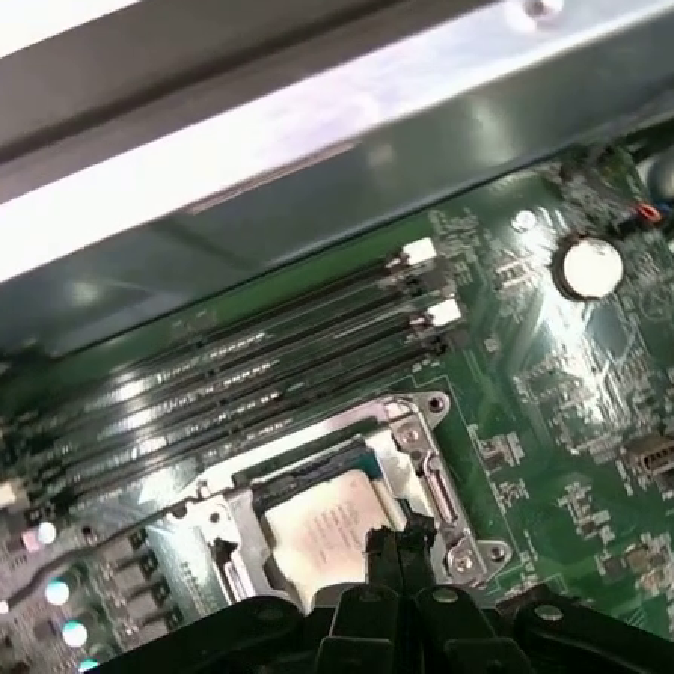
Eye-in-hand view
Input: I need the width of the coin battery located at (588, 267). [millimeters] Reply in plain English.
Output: The physical width of the coin battery located at (588, 267) comes out to 25 millimeters.
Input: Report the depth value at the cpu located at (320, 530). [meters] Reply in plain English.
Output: The cpu located at (320, 530) has a depth from the camera of 0.198 meters.
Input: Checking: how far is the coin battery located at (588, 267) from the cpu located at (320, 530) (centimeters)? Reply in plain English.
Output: The actual distance between the coin battery located at (588, 267) and the cpu located at (320, 530) is close to 12.6 centimeters.
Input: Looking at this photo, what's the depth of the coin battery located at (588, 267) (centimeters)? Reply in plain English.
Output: The range from the camera to the coin battery located at (588, 267) is 20.3 centimeters.
